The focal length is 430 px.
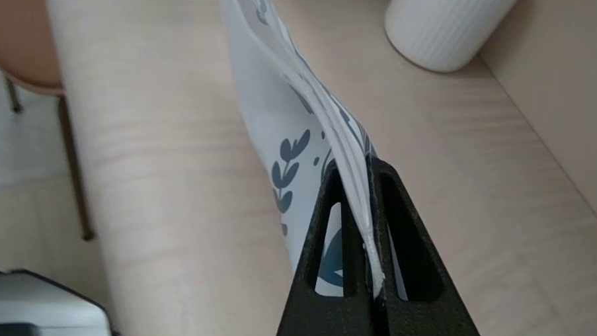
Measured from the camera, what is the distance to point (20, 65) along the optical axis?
2.144 ft

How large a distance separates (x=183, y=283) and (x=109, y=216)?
63mm

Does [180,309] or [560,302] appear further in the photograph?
[560,302]

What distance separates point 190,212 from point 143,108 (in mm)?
86

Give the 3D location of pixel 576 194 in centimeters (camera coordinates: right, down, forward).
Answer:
(23.8, 2.3, 34.9)

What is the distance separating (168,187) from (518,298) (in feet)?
0.774

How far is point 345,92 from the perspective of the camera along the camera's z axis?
1.134 feet

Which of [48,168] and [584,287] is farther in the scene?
[48,168]

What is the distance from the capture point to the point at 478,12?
332mm

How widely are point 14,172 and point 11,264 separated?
249 mm

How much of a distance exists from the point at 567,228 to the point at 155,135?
31.6 centimetres

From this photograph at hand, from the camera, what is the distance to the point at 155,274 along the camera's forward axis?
0.232 metres

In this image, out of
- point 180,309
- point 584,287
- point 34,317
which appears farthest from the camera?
point 34,317

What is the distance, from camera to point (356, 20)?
0.400 m

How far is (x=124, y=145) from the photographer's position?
27.7cm

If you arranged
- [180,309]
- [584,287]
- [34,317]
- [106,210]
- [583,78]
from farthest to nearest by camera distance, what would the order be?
[34,317] → [583,78] → [584,287] → [106,210] → [180,309]

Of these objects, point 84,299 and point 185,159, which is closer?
point 185,159

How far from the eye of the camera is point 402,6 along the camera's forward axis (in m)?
0.371

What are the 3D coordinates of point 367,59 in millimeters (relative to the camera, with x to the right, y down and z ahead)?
(62, -96, 374)

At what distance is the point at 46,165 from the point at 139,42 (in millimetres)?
971

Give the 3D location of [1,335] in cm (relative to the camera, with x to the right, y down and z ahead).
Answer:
(-44.9, 25.4, 66.0)

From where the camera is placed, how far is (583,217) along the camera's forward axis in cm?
33.5

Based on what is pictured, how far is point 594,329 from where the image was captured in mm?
268
